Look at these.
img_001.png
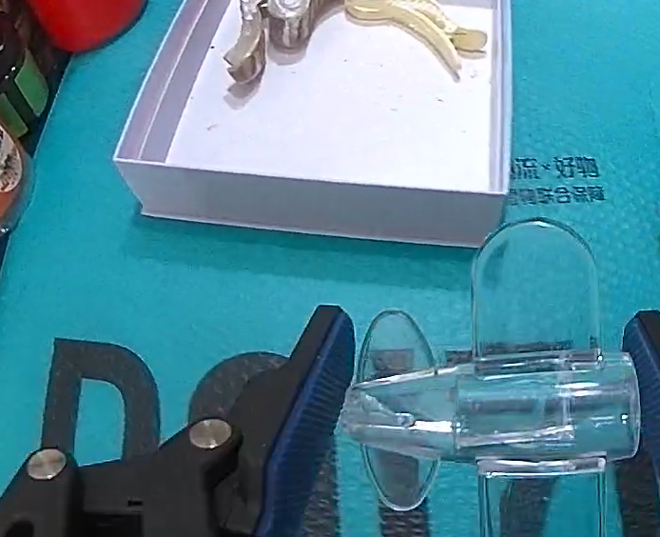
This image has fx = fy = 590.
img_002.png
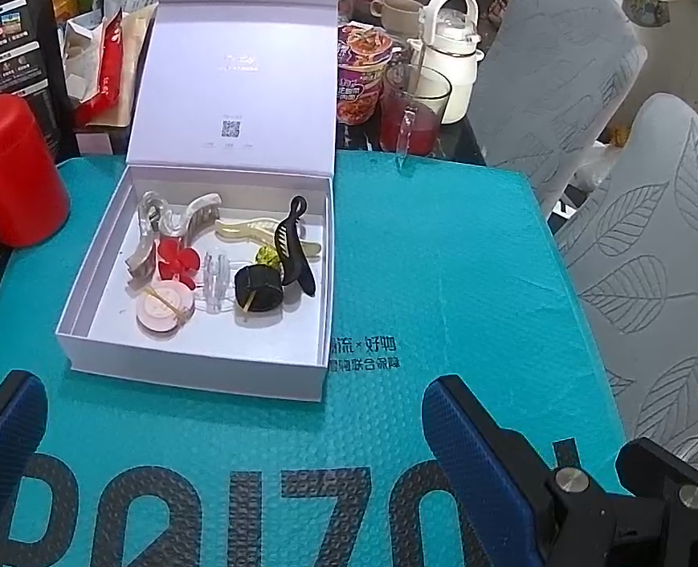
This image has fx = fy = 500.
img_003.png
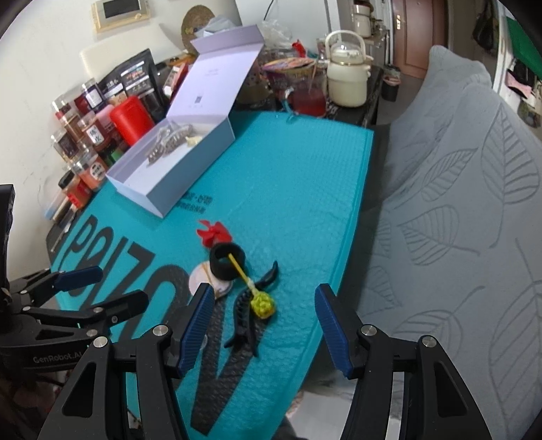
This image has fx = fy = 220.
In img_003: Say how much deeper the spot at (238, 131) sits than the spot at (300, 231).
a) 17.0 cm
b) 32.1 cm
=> a)
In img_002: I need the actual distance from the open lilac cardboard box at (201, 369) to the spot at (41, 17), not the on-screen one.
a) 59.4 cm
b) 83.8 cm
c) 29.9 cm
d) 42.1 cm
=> d)
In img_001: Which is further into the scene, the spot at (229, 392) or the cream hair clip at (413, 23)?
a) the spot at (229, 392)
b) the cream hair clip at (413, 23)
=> b)
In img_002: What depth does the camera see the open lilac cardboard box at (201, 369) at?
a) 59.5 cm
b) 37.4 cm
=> b)
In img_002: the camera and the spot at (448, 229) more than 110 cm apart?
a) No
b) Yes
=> a)
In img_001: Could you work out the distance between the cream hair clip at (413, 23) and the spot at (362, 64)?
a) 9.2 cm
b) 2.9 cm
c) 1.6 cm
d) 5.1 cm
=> d)
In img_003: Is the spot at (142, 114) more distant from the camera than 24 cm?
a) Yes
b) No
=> a)
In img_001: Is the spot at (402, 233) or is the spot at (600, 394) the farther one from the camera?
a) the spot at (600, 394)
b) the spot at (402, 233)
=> b)
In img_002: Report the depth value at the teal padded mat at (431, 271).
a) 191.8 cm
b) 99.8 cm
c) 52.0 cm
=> c)
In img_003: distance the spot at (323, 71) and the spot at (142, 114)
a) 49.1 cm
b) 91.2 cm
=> a)
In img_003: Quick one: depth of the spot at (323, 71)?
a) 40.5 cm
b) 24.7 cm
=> a)
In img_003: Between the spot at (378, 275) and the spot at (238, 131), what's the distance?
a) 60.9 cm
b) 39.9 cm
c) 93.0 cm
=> b)
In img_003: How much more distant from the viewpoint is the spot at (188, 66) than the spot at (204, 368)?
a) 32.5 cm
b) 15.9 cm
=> a)
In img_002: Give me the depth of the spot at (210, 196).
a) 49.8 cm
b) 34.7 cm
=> a)
